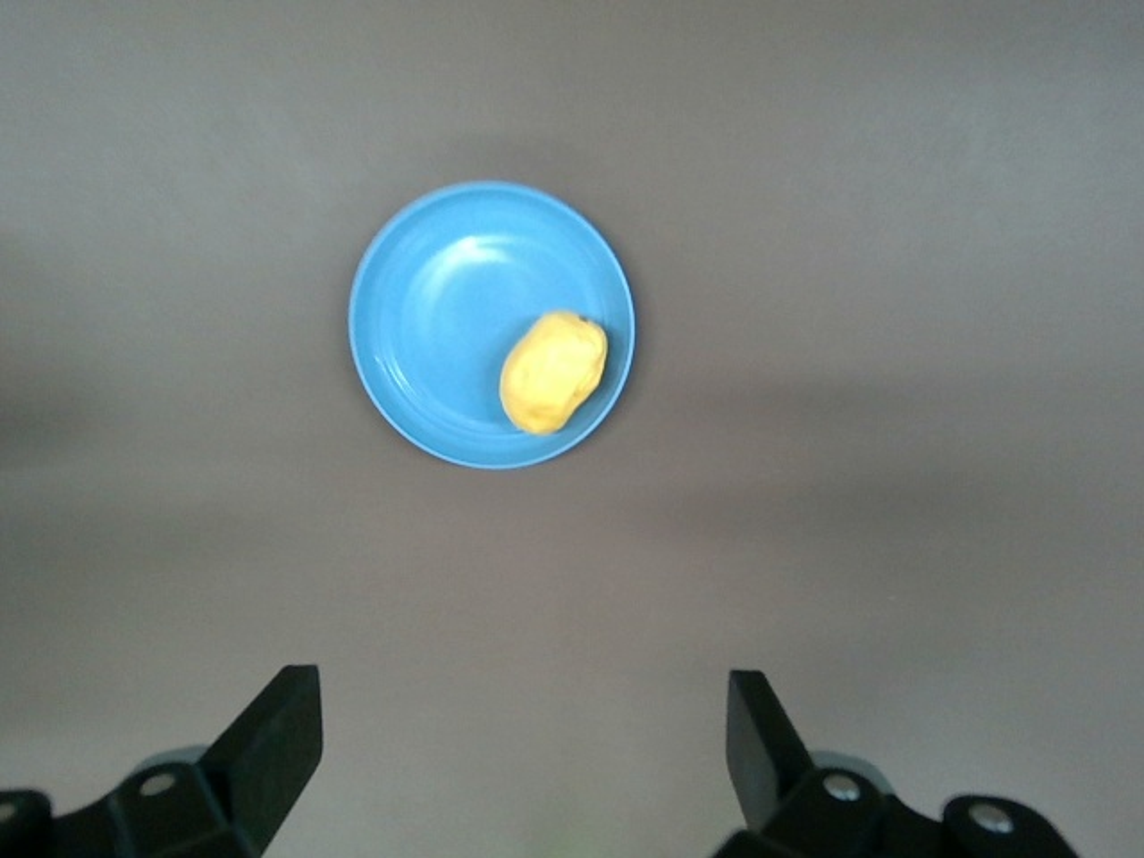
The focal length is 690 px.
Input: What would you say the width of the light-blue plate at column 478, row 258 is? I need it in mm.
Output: about 199 mm
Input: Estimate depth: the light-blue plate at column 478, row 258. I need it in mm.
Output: about 488 mm
